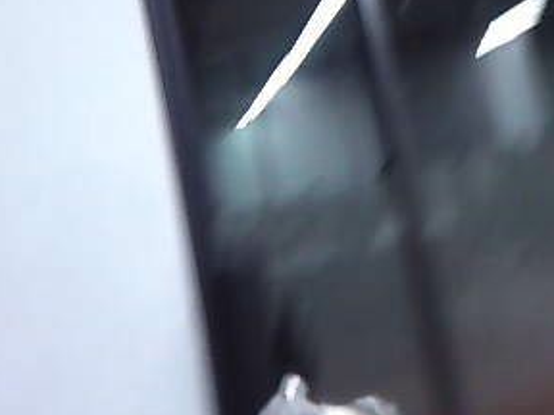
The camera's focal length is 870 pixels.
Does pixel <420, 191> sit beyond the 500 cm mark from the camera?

no

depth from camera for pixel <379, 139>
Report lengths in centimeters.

222.4

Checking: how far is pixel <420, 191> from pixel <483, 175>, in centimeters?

17.4

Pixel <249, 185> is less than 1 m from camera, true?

no

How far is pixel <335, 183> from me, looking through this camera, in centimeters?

224.2

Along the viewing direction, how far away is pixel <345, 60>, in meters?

2.170

